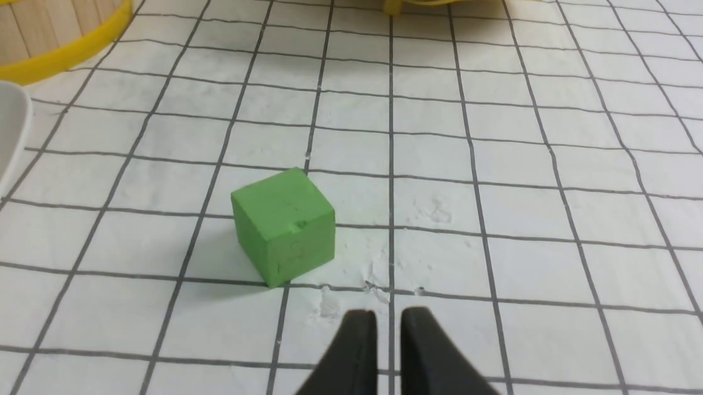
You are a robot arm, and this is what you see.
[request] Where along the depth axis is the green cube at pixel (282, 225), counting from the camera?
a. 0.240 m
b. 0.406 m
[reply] a. 0.240 m
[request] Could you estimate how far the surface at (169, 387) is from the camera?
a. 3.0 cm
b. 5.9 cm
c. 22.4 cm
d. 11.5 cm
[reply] c. 22.4 cm
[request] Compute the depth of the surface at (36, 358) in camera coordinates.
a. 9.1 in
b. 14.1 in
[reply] a. 9.1 in
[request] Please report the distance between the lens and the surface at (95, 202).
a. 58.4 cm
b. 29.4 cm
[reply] b. 29.4 cm
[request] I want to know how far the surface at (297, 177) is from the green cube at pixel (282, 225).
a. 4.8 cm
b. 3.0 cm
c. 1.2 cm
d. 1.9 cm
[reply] b. 3.0 cm
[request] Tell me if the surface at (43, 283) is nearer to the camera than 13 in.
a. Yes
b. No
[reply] a. Yes
